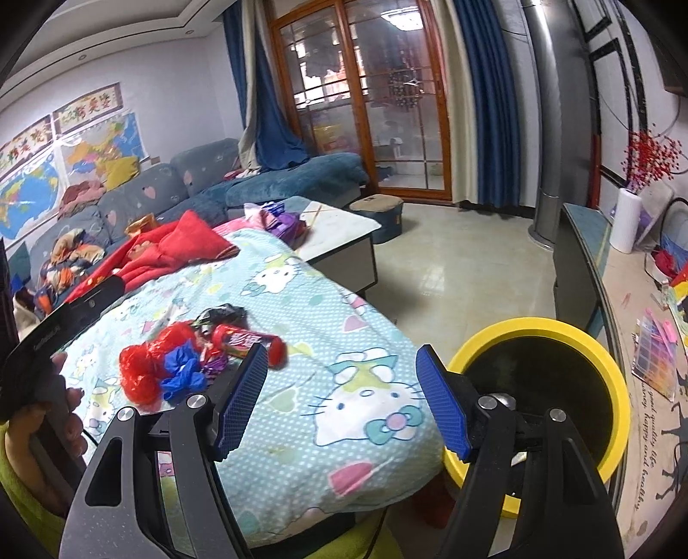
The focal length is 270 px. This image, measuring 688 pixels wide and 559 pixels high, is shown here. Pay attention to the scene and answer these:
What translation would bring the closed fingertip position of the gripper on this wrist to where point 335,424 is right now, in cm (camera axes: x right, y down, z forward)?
(-0.7, 8.4, 7.3)

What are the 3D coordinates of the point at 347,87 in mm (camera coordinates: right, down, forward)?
(50, -1859, 2008)

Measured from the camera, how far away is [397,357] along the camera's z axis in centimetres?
25.7

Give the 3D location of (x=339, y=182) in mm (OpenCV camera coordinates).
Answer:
(-17, -808, 2028)

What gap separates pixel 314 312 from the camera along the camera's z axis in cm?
33.8

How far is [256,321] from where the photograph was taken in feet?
1.105

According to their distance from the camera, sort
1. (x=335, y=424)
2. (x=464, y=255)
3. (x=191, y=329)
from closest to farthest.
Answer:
(x=335, y=424) < (x=191, y=329) < (x=464, y=255)

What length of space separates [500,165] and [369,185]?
130.1 centimetres

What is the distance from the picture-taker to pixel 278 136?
231.6 centimetres

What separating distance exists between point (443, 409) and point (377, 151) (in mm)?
2606

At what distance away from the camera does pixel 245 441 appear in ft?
0.641

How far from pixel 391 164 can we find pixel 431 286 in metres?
1.581

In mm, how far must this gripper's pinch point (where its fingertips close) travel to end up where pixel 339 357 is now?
139

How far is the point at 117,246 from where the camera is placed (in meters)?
1.660

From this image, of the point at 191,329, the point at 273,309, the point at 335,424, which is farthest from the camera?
the point at 273,309

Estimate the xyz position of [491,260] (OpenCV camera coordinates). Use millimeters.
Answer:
(841, -127, 1315)

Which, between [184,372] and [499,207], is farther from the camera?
[499,207]

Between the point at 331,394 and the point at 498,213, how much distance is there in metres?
2.087

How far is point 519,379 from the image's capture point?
0.330 m

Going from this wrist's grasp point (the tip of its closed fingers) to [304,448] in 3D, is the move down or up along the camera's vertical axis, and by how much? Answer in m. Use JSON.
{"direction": "down", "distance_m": 0.098}

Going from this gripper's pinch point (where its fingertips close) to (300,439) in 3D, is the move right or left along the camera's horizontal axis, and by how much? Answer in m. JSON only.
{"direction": "left", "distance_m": 0.036}

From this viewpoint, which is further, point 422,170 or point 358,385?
point 422,170

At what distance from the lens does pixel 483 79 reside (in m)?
1.155

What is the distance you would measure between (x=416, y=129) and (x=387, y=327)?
88.62 inches

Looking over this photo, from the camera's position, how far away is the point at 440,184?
2144 millimetres

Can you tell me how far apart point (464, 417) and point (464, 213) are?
2.105 metres

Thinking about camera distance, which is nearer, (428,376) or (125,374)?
(428,376)
